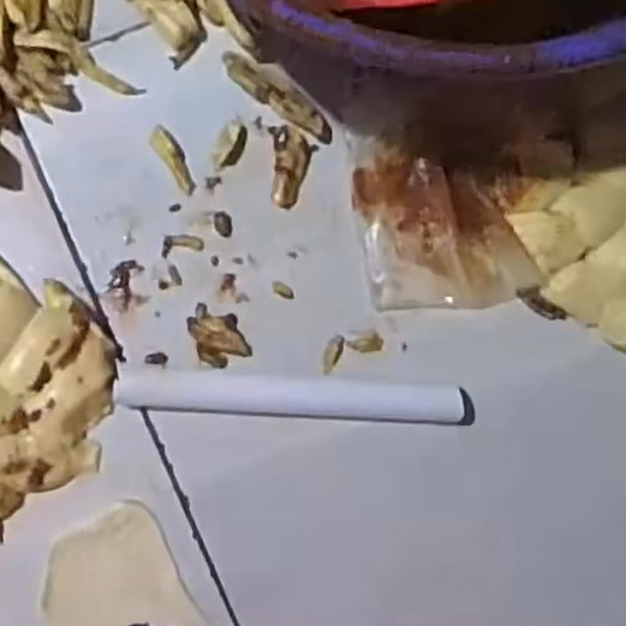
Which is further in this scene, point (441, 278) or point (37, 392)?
point (441, 278)

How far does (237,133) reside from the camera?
0.54 meters

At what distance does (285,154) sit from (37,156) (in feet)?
0.53

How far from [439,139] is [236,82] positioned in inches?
5.39

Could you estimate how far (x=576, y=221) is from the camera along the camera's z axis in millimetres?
538

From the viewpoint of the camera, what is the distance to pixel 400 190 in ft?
1.75

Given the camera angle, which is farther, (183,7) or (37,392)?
(183,7)

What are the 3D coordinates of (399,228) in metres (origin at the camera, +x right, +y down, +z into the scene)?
(0.056, -0.054, 0.535)

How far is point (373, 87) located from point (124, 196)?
6.80 inches

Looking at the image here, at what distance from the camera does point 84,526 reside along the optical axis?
19.65 inches

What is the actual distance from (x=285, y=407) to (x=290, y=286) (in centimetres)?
7.9

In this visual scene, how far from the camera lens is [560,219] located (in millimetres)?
537

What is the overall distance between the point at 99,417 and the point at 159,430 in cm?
3.8

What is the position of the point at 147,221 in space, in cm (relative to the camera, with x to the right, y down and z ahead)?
(-10.7, -5.9, 52.7)

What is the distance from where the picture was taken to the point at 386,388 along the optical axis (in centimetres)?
52.5

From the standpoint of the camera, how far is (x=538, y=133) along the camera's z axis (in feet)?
1.80

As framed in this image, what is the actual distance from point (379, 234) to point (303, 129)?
8.5 cm

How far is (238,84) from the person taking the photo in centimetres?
53.8

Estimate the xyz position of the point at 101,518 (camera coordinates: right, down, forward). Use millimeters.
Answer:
(-132, 128, 501)

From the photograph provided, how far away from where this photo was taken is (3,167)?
0.52 meters
